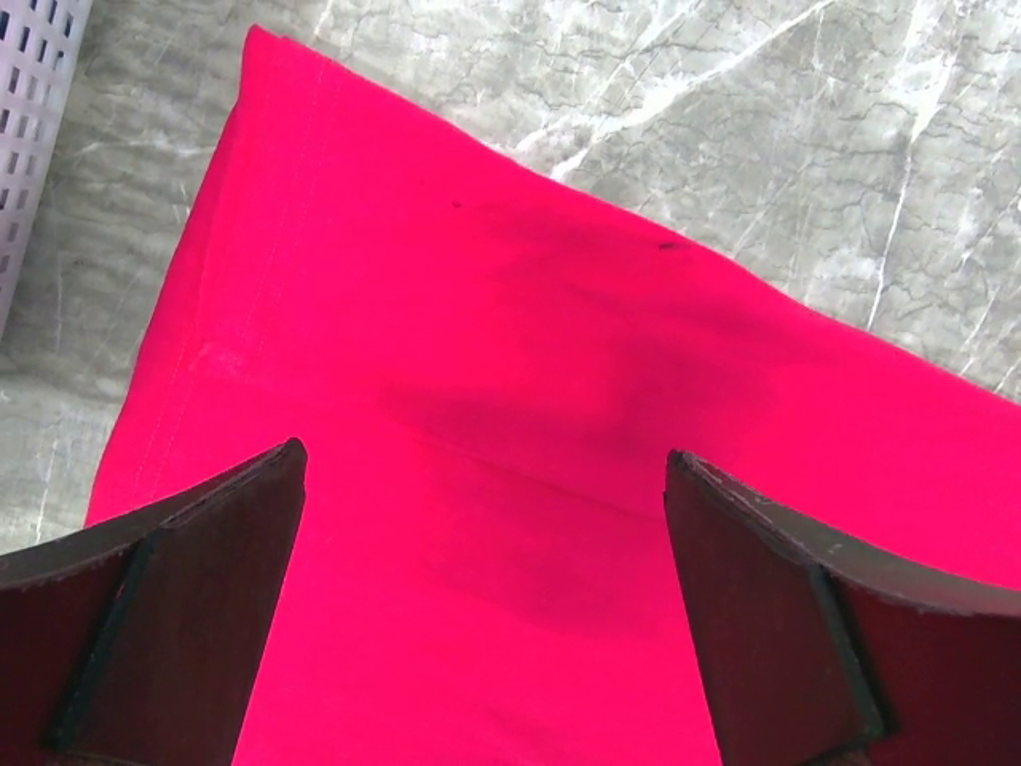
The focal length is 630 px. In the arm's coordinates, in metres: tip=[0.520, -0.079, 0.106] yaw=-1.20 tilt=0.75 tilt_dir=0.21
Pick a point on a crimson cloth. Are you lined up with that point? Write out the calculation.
Crimson cloth: at (487, 350)
Spot straight below the gripper: (461, 402)
Error right in the picture ≈ 0.009 m
Error up in the picture ≈ 0.019 m
Picture right, in the arm's axes = (cos(yaw), sin(yaw)) = (cos(-1.20), sin(-1.20)) = (0.362, -0.932)
Picture up, in the arm's axes = (-sin(yaw), cos(yaw)) = (0.932, 0.362)
Move = error right × picture right + error up × picture up = 0.009 × (0.362, -0.932) + 0.019 × (0.932, 0.362) = (0.021, -0.002) m
Target = tip + move = (0.520, -0.079) + (0.021, -0.002) = (0.541, -0.081) m
Distance to move = √(0.021² + (-0.002)²) = 0.021 m
Lined up (within 0.02 m)? 0.021 ≥ 0.02, so no
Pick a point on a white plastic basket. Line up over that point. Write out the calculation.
White plastic basket: at (40, 31)
Spot straight below the gripper: (461, 402)
Error right in the picture ≈ -0.120 m
Error up in the picture ≈ 0.112 m
Picture right, in the arm's axes = (cos(yaw), sin(yaw)) = (cos(-1.20), sin(-1.20)) = (0.362, -0.932)
Picture up, in the arm's axes = (-sin(yaw), cos(yaw)) = (0.932, 0.362)
Move = error right × picture right + error up × picture up = -0.120 × (0.362, -0.932) + 0.112 × (0.932, 0.362) = (0.061, 0.152) m
Target = tip + move = (0.520, -0.079) + (0.061, 0.152) = (0.581, 0.073) m
Distance to move = √(0.061² + 0.152²) = 0.164 m
Lined up already (within 0.02 m)? 0.164 ≥ 0.02, so no
